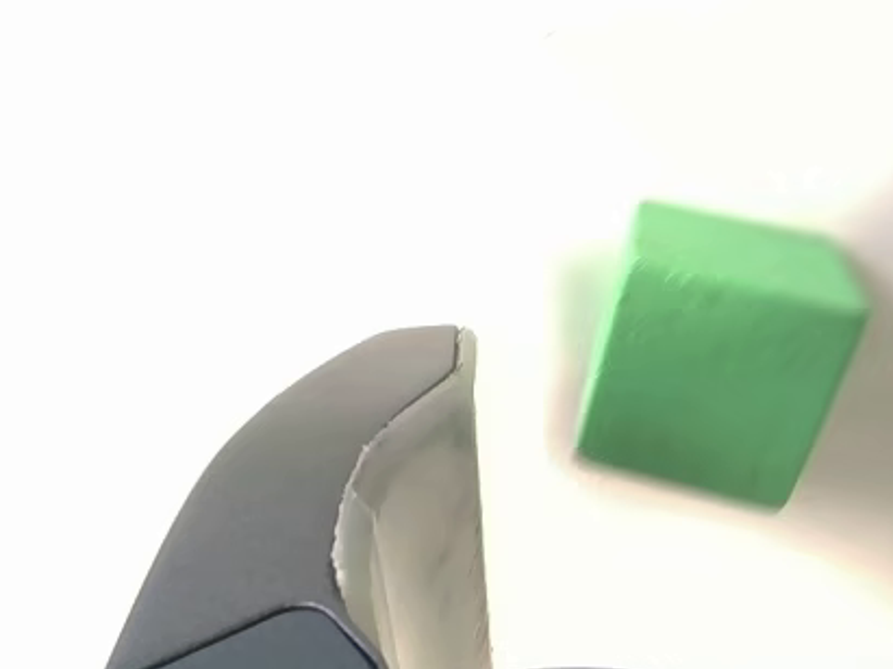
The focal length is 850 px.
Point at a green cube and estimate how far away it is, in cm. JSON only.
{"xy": [724, 359], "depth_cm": 14.3}
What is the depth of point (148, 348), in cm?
21.3
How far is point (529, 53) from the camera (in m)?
0.162
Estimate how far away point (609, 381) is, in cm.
14.8
